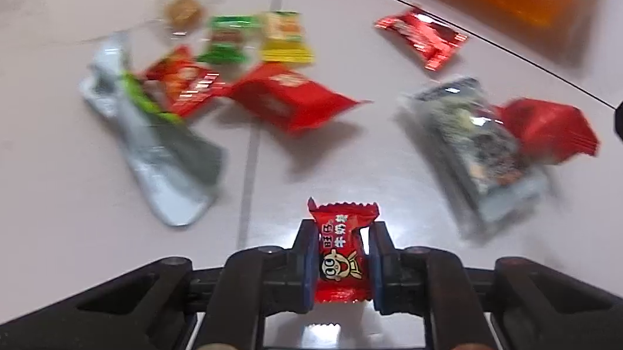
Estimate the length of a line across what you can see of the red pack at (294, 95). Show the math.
Physical size: about 3.0 cm
Opposite edges: (279, 130), (304, 76)
Apparent size = sqrt((304 - 279)^2 + (130 - 76)^2) = 60 px
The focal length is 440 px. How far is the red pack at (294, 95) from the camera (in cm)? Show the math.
Distance = focal length * physical size / apparent size = 440 * 3.0 / 60 = 22.0 cm
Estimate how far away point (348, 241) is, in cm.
13.9
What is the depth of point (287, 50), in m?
0.259
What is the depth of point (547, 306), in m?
0.070
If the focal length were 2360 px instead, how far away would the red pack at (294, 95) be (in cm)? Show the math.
Distance = focal length * physical size / apparent size = 2360 * 3.0 / 60 = 118.0 cm
